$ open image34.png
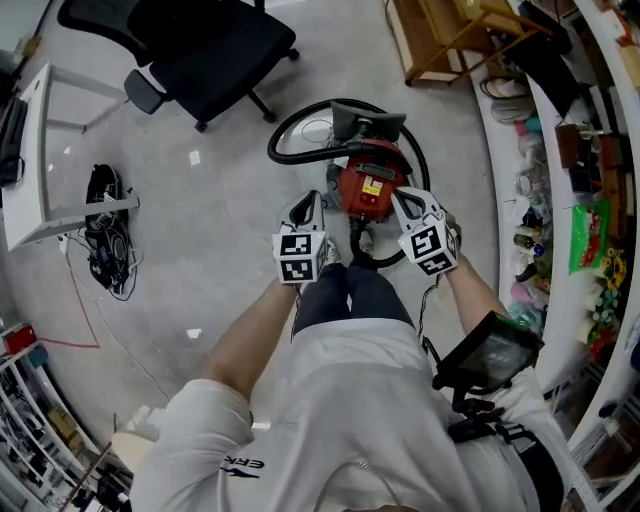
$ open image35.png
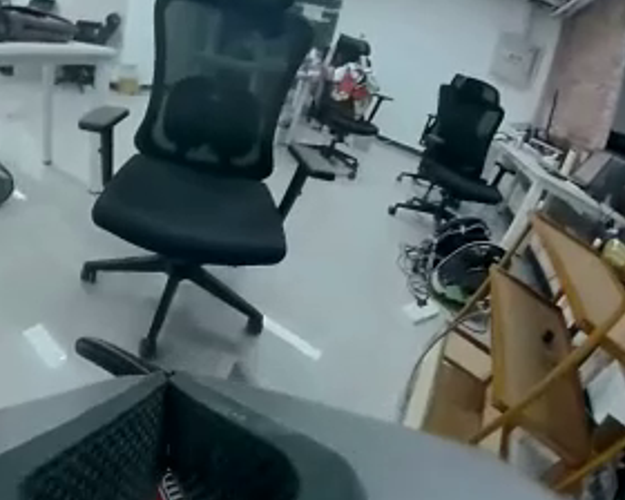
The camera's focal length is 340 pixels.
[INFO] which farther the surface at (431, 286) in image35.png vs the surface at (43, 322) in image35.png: the surface at (431, 286) in image35.png
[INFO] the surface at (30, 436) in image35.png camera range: 0.05 meters
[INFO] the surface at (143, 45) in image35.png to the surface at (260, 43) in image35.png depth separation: 2.43 meters
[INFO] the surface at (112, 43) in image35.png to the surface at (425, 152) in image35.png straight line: 3.70 meters
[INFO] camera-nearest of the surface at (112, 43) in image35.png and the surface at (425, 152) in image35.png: the surface at (425, 152) in image35.png
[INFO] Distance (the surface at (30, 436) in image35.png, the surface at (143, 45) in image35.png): 4.64 meters
